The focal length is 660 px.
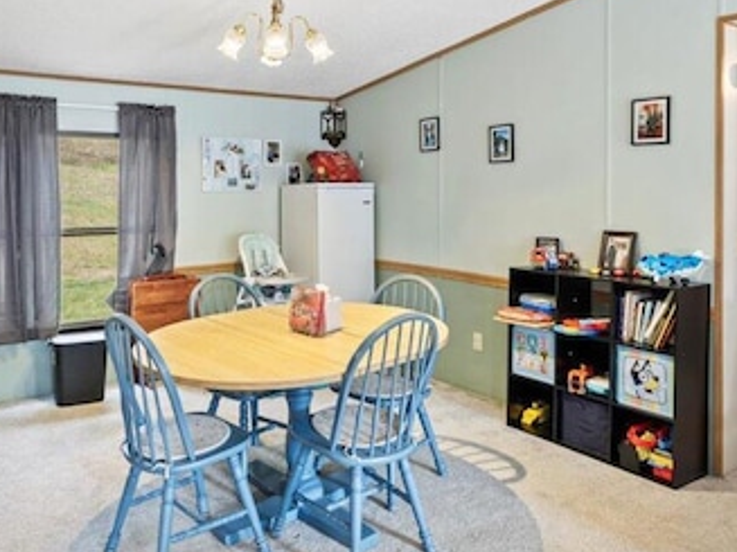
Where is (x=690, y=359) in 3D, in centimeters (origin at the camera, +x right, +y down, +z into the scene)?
(150, 37, 339)

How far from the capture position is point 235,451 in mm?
2435

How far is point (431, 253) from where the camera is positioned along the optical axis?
16.0ft

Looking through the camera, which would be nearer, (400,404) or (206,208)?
(400,404)

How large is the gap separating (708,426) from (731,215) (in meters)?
1.03

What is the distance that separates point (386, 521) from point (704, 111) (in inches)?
96.1

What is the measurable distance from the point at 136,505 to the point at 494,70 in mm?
3245

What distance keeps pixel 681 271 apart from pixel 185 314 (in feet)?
9.75

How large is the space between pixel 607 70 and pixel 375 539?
2.68 m

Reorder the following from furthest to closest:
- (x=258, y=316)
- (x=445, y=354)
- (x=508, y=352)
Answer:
1. (x=445, y=354)
2. (x=508, y=352)
3. (x=258, y=316)

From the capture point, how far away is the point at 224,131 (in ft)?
16.1

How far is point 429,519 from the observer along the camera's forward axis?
9.50 feet

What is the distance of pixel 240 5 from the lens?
3.35 meters

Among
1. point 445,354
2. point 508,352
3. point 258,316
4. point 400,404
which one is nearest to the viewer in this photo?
point 400,404

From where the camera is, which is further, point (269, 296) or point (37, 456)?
point (269, 296)

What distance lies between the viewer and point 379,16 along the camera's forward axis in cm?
381

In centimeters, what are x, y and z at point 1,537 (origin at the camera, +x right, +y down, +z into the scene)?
(-148, 104, 259)

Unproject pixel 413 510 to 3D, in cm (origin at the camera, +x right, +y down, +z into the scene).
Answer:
(15, 89, 269)

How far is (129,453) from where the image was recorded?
2.34m

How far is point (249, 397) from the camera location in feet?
9.15

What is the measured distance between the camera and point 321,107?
18.0 ft

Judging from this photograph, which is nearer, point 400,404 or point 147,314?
point 400,404

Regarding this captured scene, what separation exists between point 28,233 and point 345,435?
271 cm
